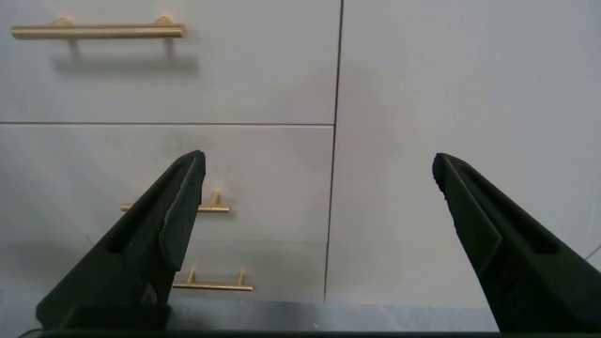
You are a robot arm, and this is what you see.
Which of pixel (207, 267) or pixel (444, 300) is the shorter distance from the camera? pixel (207, 267)
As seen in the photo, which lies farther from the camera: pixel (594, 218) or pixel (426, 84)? pixel (594, 218)
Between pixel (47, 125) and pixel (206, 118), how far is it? 17.7 cm
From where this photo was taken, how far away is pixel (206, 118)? 31.8 cm
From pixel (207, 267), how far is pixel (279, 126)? 37.1 cm
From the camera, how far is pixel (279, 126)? 32.3 cm
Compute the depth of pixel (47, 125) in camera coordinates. 32.9 cm
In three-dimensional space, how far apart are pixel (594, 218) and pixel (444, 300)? 34.5 cm
